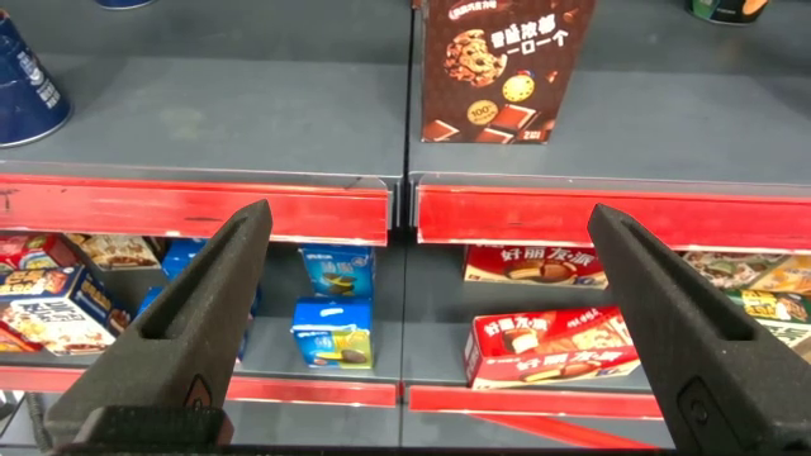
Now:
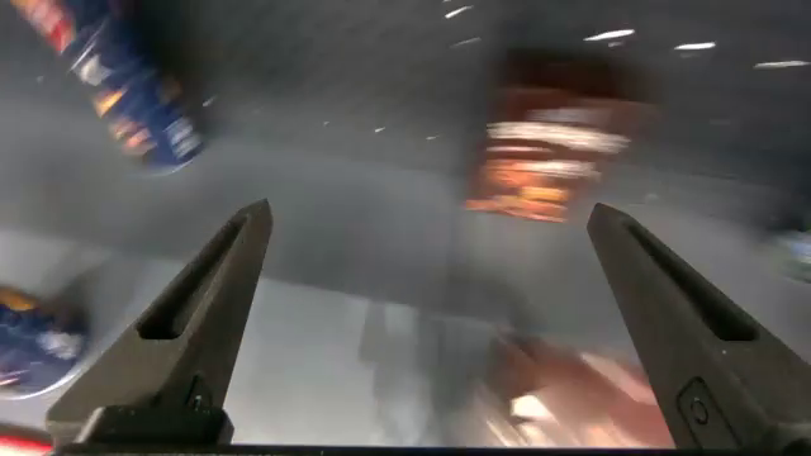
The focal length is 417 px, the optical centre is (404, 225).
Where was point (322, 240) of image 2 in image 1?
[274, 30]
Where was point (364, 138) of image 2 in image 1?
out of view
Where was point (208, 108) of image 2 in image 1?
out of view
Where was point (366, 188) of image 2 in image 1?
out of view
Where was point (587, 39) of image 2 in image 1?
out of view
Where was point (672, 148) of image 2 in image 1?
out of view
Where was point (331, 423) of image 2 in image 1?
[296, 135]
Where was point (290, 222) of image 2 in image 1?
[241, 22]
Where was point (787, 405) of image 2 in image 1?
on the gripper
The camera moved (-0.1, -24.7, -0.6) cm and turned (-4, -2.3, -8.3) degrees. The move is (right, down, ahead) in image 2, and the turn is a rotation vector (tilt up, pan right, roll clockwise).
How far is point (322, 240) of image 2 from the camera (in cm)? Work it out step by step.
Same point in image 1: (274, 30)
Lens distortion: small
Without the rotation = (274, 30) rotated by (4, 2.3, 8.3) degrees = (320, -21)
Parallax in y = -21 - 240 = -261 px
Pixels from centre = -21 - 225 = -246 px
Depth = (focal length × move down - pixels from centre × move ahead) / parallax = (417 × (-24.7) - (-246) × (-0.6)) / (-261) = (-10299.9 - 147.6) / (-261) = -10447.5 / (-261) = 40.0 cm
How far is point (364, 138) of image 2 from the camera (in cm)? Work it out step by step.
Same point in image 1: out of view, so can't triangulate
Estimated depth ≈ 40.5 cm
